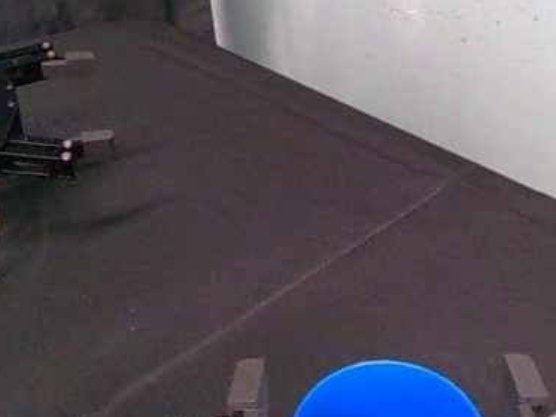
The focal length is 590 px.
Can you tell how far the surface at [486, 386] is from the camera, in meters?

0.306

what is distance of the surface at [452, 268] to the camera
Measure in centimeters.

38.4

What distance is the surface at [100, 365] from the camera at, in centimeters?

34.1

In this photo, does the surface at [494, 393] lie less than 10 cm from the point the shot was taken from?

no

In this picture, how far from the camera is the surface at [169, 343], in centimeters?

35.1

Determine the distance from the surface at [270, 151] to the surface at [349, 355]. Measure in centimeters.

24.2

